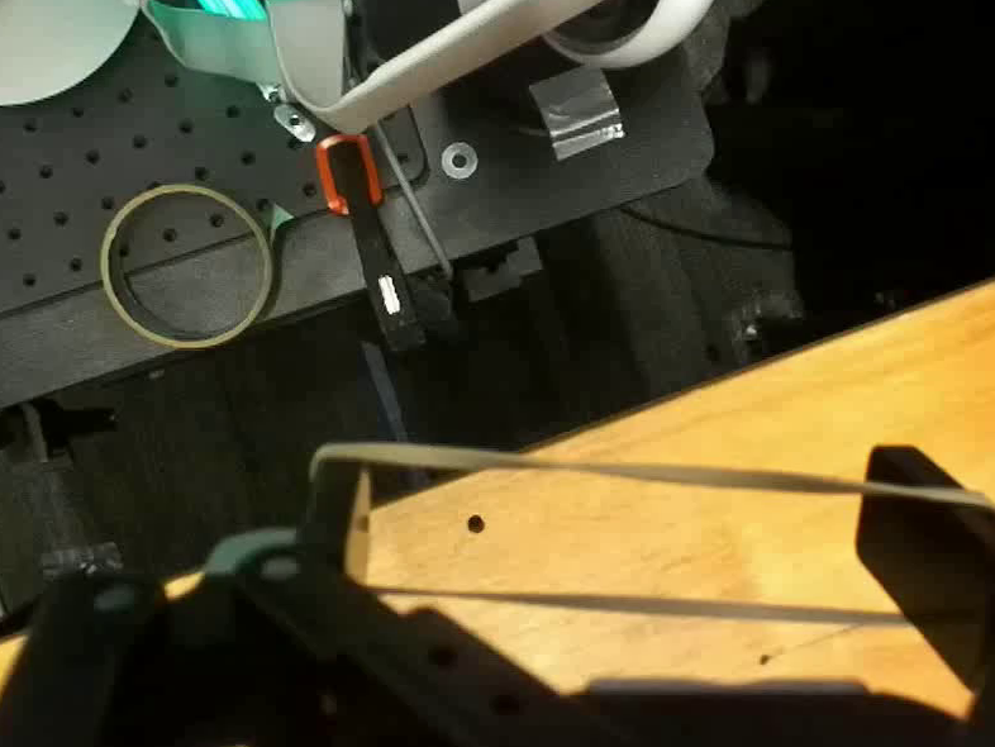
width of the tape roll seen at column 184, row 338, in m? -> 0.093 metres
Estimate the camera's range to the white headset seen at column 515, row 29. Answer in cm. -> 33.7 centimetres
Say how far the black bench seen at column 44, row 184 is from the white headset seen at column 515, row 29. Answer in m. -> 0.297 metres
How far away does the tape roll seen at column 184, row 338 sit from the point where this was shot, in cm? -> 50.9 centimetres
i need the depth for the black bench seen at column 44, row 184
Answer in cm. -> 50.5 centimetres
